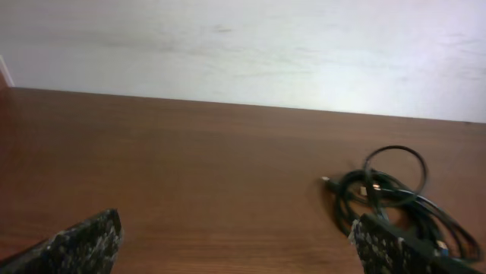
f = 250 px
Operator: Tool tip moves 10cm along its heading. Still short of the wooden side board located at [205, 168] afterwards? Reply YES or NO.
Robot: YES
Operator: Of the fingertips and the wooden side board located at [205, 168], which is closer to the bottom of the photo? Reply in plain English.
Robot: The fingertips are nearer the bottom of the photo than the wooden side board located at [205, 168].
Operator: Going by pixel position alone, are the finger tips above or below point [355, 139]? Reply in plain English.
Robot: In the picture, the finger tips are below point [355, 139].
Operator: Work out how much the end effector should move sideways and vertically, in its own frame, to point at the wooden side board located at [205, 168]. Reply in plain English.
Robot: Move 6.0cm left and 14.5cm down.
